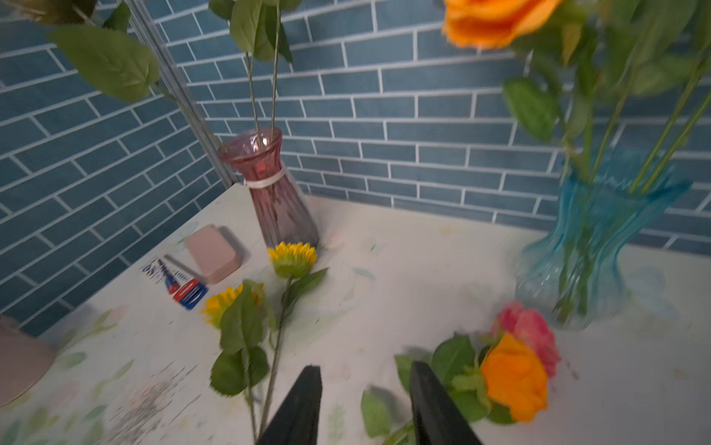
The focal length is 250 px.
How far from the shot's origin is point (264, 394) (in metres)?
0.332

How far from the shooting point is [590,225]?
238 mm

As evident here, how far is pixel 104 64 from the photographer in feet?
0.902

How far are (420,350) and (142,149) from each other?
29.15 inches

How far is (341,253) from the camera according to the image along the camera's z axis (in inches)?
19.37

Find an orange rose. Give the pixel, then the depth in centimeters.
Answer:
[513, 375], 23.7 centimeters

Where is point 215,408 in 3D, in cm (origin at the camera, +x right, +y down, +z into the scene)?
(-19.1, 21.9, 33.0)

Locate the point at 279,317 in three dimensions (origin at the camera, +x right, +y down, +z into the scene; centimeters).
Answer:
(-13.2, 13.3, 41.1)

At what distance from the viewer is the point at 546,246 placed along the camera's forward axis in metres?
0.300

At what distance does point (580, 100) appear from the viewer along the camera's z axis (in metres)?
0.181

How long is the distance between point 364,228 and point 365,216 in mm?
40

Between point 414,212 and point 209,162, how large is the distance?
626 millimetres

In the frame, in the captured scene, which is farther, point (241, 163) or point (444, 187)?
point (444, 187)

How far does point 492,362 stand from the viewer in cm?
25.2

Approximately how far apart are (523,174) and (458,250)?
0.524 feet

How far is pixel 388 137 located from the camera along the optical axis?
1.610ft

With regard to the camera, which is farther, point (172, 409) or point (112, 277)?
point (112, 277)

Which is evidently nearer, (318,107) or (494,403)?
(494,403)
